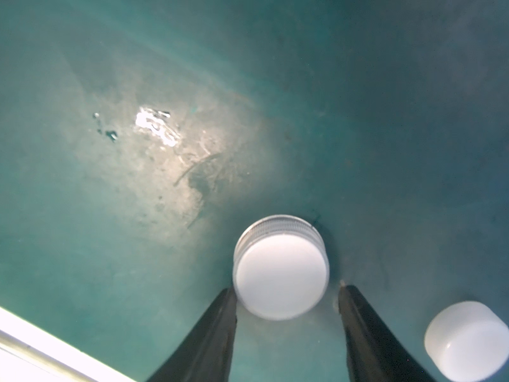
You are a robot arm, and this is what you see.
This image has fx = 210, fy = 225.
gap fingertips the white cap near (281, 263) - 2.3 cm
